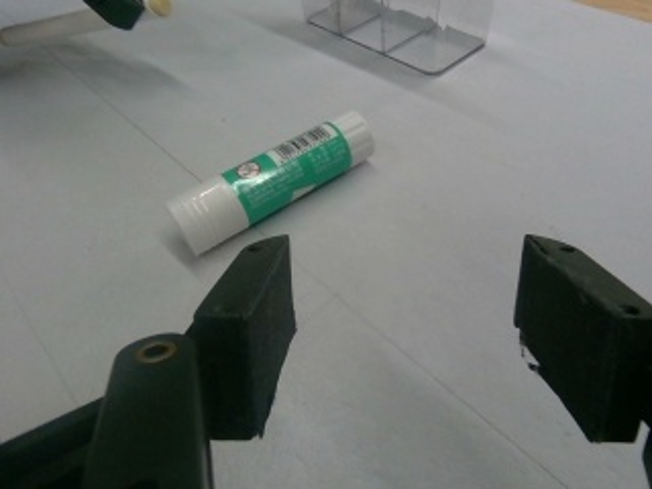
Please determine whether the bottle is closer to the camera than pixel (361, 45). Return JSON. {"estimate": null}
